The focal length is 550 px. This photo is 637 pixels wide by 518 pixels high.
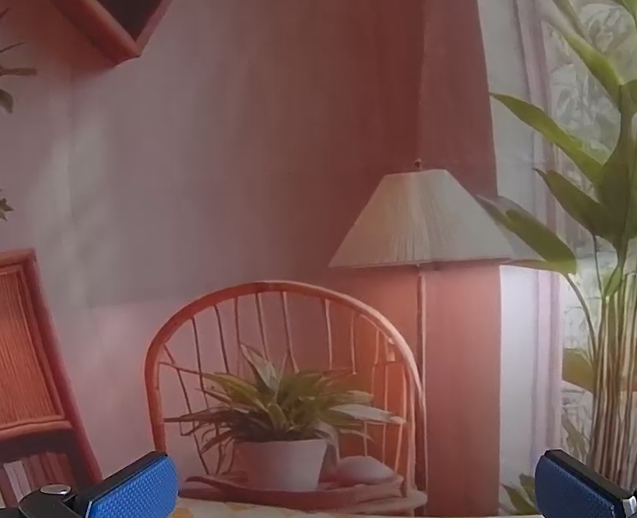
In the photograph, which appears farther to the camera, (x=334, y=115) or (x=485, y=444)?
(x=485, y=444)

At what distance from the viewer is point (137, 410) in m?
0.792

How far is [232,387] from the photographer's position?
30.41 inches

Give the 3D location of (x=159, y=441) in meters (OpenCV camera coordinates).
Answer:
(-0.253, 0.280, 0.805)

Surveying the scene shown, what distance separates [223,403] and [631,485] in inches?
25.54

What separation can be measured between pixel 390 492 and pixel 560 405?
28.8cm

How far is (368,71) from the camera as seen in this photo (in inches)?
26.75

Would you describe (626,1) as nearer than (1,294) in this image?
Yes

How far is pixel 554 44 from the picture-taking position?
2.154 feet

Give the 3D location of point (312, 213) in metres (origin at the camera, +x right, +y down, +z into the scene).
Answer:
(-0.007, -0.059, 0.710)

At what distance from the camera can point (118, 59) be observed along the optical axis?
0.699 meters

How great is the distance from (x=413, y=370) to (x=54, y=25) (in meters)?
0.729

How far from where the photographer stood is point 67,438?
81.3 centimetres

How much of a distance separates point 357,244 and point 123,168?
33.5 cm

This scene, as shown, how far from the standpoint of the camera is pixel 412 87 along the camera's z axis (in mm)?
678

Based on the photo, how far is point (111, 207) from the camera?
28.69 inches

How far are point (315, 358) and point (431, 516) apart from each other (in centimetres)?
31.5

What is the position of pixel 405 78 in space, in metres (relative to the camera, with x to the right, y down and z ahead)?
(0.108, -0.234, 0.677)

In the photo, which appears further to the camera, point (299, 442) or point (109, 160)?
point (299, 442)

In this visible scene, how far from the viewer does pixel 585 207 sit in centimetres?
68.4

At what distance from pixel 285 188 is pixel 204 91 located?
17.2 centimetres
